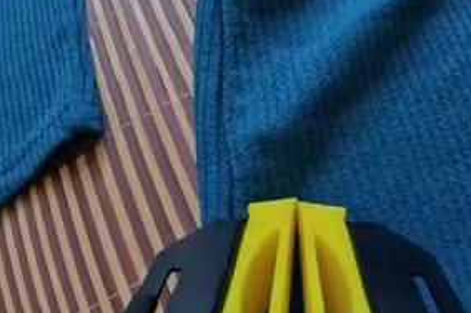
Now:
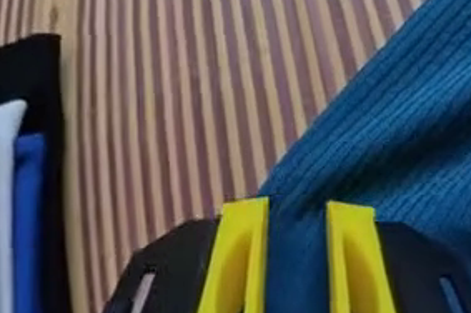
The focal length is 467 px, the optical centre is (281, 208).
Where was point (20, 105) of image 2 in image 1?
out of view
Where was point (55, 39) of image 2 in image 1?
out of view
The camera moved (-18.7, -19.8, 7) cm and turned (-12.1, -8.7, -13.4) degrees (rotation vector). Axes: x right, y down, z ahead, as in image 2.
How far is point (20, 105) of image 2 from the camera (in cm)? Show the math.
Same point in image 1: out of view, so can't triangulate
Depth by eye: about 21.5 cm
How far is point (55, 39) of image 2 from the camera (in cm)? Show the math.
Same point in image 1: out of view, so can't triangulate
Depth by eye: about 23.5 cm
